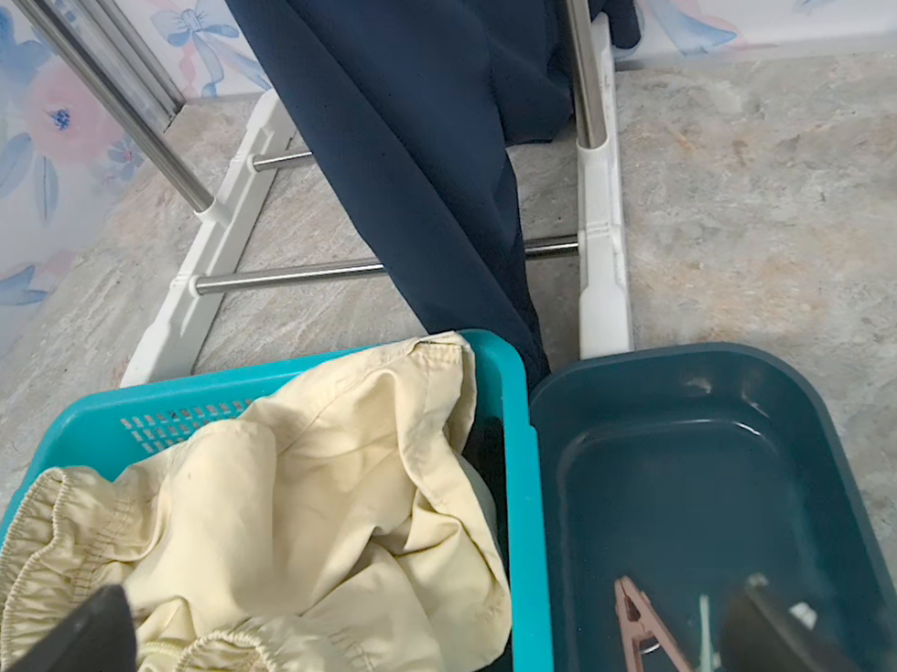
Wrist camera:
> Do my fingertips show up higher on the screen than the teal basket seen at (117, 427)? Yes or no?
no
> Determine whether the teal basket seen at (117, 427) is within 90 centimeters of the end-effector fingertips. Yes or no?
yes
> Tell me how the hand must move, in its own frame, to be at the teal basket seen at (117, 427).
23.9 centimeters left, 20.7 centimeters down and 28.8 centimeters forward
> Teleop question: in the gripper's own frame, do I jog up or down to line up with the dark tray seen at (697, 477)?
down
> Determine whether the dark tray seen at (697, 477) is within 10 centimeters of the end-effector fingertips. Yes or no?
no
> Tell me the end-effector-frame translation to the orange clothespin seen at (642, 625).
10.7 centimeters right, 22.5 centimeters down and 15.8 centimeters forward
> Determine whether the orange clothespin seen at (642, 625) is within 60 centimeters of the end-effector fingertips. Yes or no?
yes
